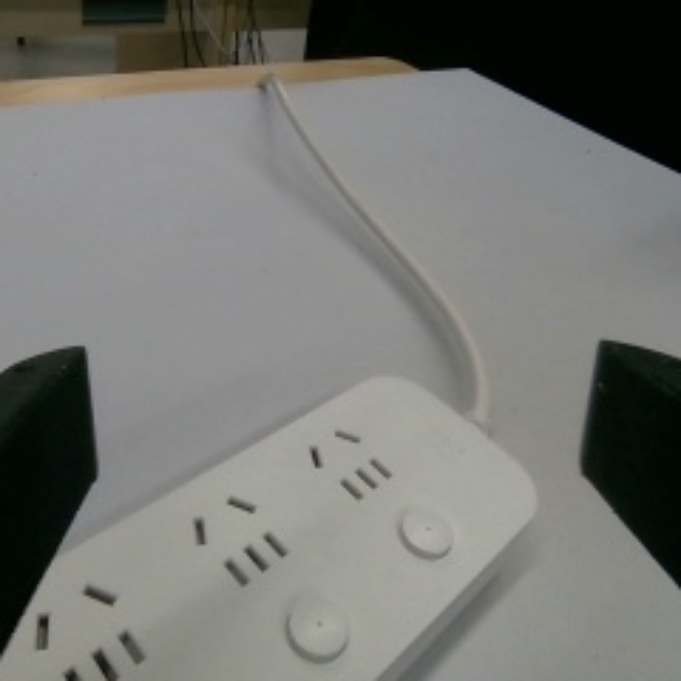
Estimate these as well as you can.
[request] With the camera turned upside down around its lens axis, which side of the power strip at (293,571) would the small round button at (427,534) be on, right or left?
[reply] Left
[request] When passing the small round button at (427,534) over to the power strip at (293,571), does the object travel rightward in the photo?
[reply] No
